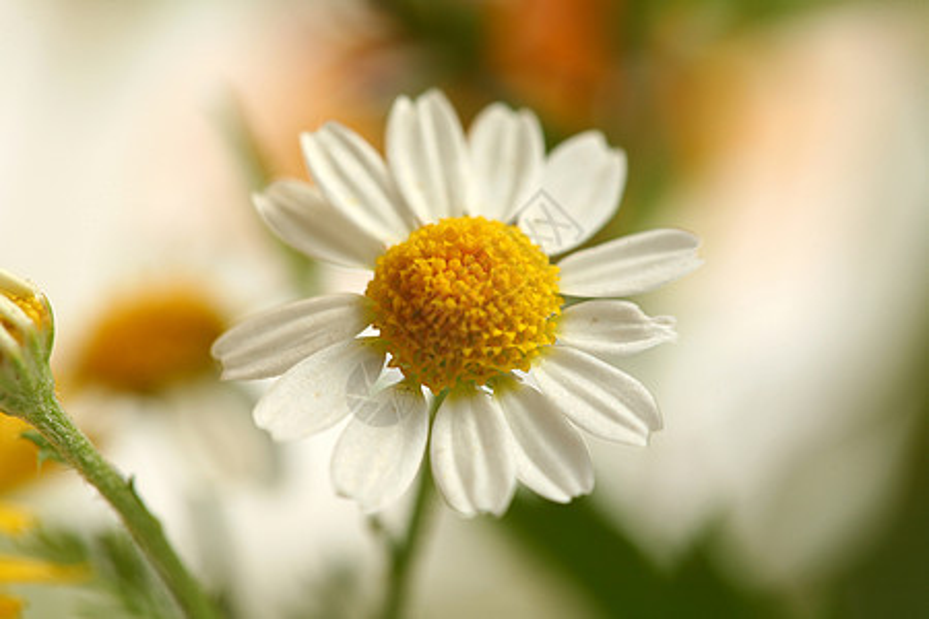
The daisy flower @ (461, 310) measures 2.4 centimetres across.
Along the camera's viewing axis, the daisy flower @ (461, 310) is 8.4 centimetres out.
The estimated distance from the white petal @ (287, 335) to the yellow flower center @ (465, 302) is 0.9 centimetres.
